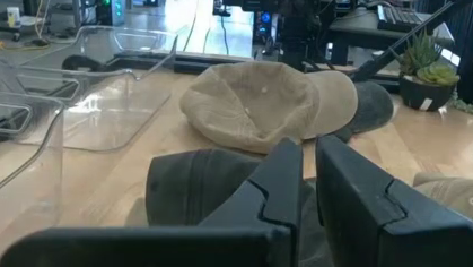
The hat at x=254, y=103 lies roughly 43.3 centimeters from the fingertips.
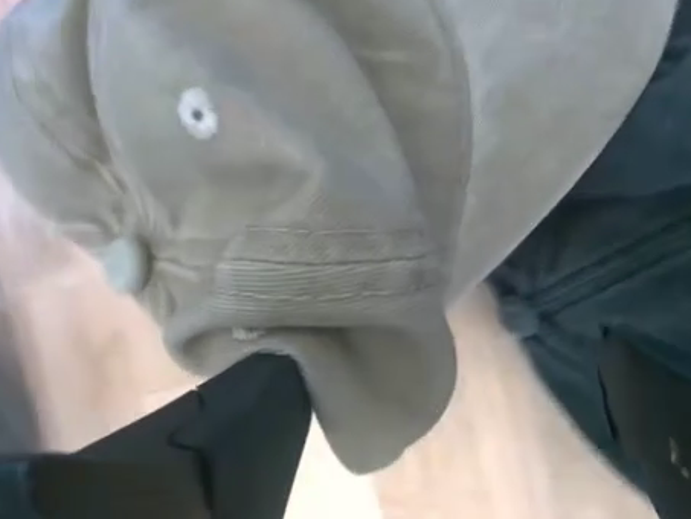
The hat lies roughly 5.3 centimeters from the fingertips.
